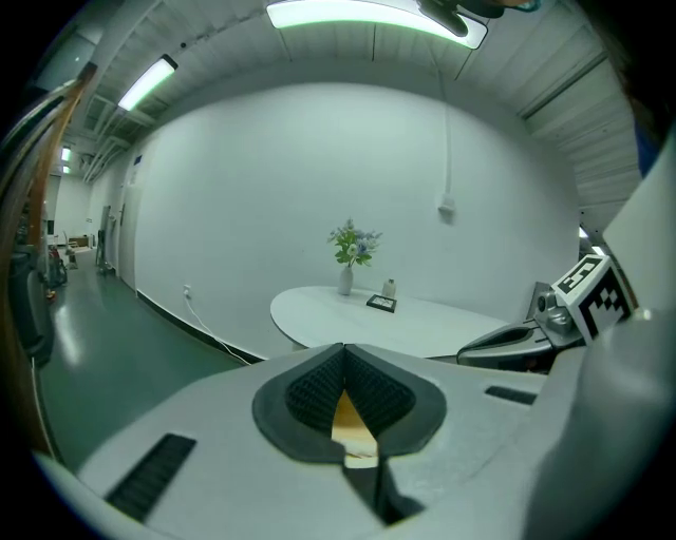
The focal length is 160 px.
Measured from the camera, the surface at (270,288) is 0.913 m away.
From the look of it, the surface at (334,263) is 0.872 m from the camera.
Of the surface at (368,195) and the surface at (279,306), the more remote from the camera is the surface at (368,195).
The straight-line distance between the surface at (279,306) and the surface at (227,361) is 1.005 m.
The distance between the lens and the surface at (227,361) is 0.938 m.
